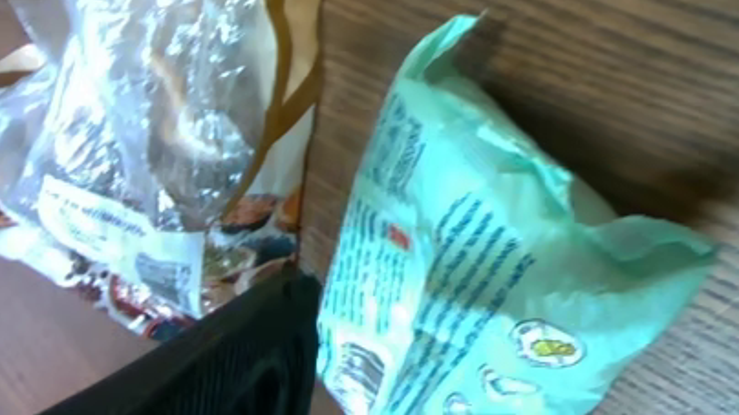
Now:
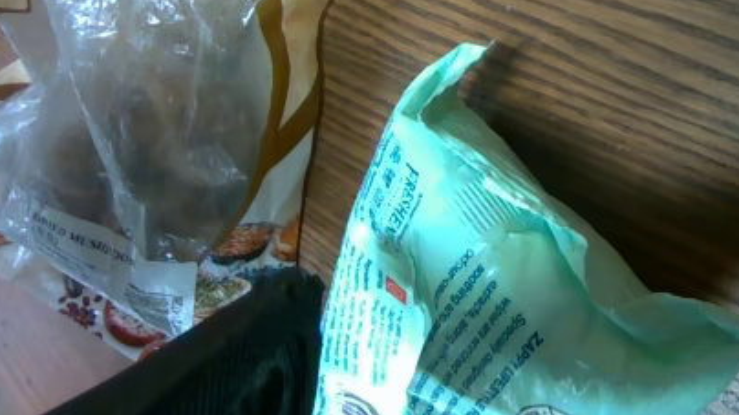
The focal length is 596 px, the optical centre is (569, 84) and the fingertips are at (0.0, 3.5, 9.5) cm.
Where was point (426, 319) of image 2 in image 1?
[427, 257]
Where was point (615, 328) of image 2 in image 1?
[595, 246]
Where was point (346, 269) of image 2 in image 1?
[352, 223]
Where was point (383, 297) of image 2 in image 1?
[386, 246]
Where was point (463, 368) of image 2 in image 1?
[463, 293]
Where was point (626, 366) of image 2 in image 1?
[605, 278]
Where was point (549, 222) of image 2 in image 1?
[536, 163]
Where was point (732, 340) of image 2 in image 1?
[695, 256]
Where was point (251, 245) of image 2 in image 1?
[255, 216]
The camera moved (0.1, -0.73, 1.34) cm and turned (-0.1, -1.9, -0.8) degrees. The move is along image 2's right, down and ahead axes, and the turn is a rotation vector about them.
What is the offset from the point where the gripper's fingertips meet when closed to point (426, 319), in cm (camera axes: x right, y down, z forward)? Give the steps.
Match in image 1: (427, 257)
Lens distortion: small
Corrected for the turn = (427, 257) rotated by (0.1, 1.9, 0.8) degrees = (445, 253)
Shift in y = 253 - 319 = -66 px
Pixels from centre = 253 - 84 = 169 px
Depth = (focal length * move down - pixels from centre * move ahead) / shift = (596 * (-0.73) - 169 * 1.34) / (-66) = (-435.08 - 226.46) / (-66) = -661.54 / (-66) = 10.0 cm
Right of the camera = (x - centre x) * depth / focal length = (426 - 569) * 10.0 / 596 = -2.4 cm
Down from the camera = (y - centre y) * depth / focal length = (319 - 84) * 10.0 / 596 = 3.9 cm
Offset = (right, down, depth) - fingertips = (-2.4, 3.9, 10.0) - (0.0, 3.5, 9.5) = (-2.4, 0.4, 0.5) cm
Between the fingers? maybe
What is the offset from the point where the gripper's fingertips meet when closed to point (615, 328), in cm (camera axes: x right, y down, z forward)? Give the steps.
Match in image 1: (595, 246)
Lens distortion: small
Corrected for the turn = (595, 246) rotated by (0.1, 1.9, 0.8) degrees = (613, 246)
Shift in y = 246 - 328 = -82 px
Pixels from centre = 246 - 84 = 162 px
Depth = (focal length * move down - pixels from centre * move ahead) / shift = (596 * (-0.73) - 162 * 1.34) / (-82) = (-435.08 - 217.08) / (-82) = -652.16 / (-82) = 8.0 cm
Right of the camera = (x - centre x) * depth / focal length = (615 - 569) * 8.0 / 596 = 0.6 cm
Down from the camera = (y - centre y) * depth / focal length = (328 - 84) * 8.0 / 596 = 3.3 cm
Offset = (right, down, depth) - fingertips = (0.6, 3.3, 8.0) - (0.0, 3.5, 9.5) = (0.6, -0.2, -1.5) cm
Between the fingers? yes
